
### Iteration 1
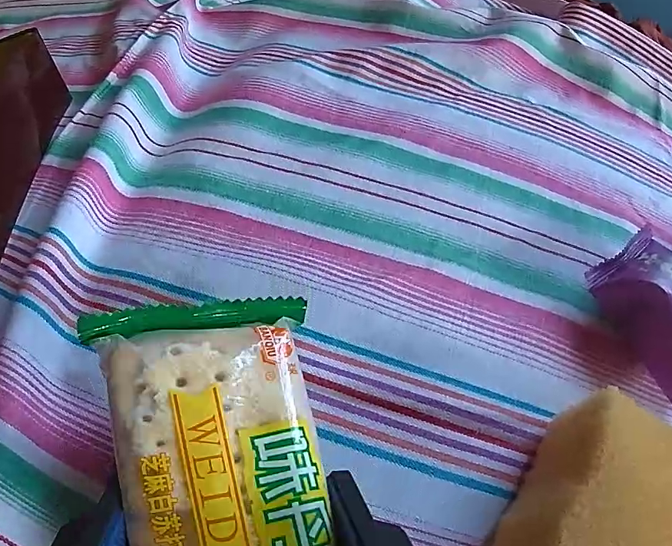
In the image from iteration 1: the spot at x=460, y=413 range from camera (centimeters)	14.0

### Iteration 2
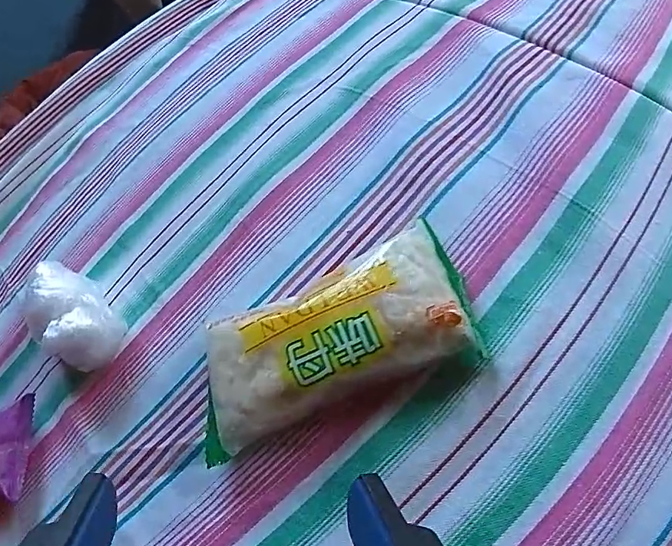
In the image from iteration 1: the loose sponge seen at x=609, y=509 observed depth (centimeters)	9.1
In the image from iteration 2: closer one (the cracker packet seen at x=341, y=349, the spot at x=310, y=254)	cracker packet seen at x=341, y=349
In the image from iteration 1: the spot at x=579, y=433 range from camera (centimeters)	11.2
